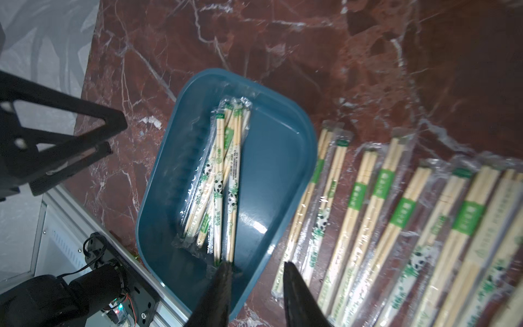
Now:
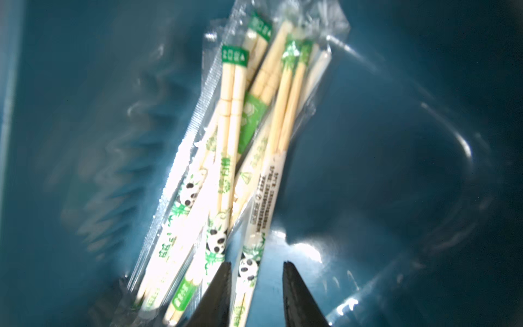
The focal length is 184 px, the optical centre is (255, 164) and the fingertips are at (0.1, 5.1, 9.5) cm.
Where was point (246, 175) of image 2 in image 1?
[227, 156]
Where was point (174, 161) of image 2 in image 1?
[202, 156]
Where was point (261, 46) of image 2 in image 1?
[229, 112]
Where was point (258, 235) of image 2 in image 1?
[233, 181]
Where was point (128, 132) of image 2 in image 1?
[188, 143]
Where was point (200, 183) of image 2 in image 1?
[212, 164]
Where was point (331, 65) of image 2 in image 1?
[251, 114]
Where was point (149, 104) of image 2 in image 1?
[195, 134]
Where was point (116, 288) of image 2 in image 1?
[174, 227]
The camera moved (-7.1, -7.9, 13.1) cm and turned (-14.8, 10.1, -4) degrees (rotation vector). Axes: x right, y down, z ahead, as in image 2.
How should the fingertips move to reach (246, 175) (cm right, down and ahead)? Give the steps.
Same point in image 1: (227, 156)
Lens distortion: small
Without the rotation = (227, 156) rotated by (14.8, -10.1, 4) degrees = (193, 102)
Disparity in y = 102 - 175 = -73 px
Pixels from centre = 102 - 164 = -62 px
Depth = (focal length * move down - pixels from centre * move ahead) / disparity = (184 * (-7.9) - (-62) * 13.1) / (-73) = (-1453.6 - (-812.2)) / (-73) = -641.4 / (-73) = 8.8 cm
Right of the camera = (x - centre x) * depth / focal length = (246 - 255) * 8.8 / 184 = -0.4 cm
Down from the camera = (y - centre y) * depth / focal length = (175 - 164) * 8.8 / 184 = 0.5 cm
From the fingertips = (right, down, depth) - fingertips = (-0.4, 0.5, 8.8) - (0.1, 5.1, 9.5) = (-0.5, -4.6, -0.7) cm
Would closing now pinch that exact spot? no
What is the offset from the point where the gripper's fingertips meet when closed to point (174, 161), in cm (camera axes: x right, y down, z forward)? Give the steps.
Same point in image 1: (202, 156)
Lens distortion: small
Without the rotation = (202, 156) rotated by (14.8, -10.1, 4) degrees = (163, 99)
Disparity in y = 99 - 161 = -62 px
Pixels from centre = 99 - 164 = -65 px
Depth = (focal length * move down - pixels from centre * move ahead) / disparity = (184 * (-7.9) - (-65) * 13.1) / (-62) = (-1453.6 - (-851.5)) / (-62) = -602.1 / (-62) = 9.7 cm
Right of the camera = (x - centre x) * depth / focal length = (174 - 255) * 9.7 / 184 = -4.3 cm
Down from the camera = (y - centre y) * depth / focal length = (161 - 164) * 9.7 / 184 = -0.2 cm
From the fingertips = (right, down, depth) - fingertips = (-4.3, -0.2, 9.7) - (0.1, 5.1, 9.5) = (-4.4, -5.3, 0.2) cm
Would closing now pinch that exact spot? no
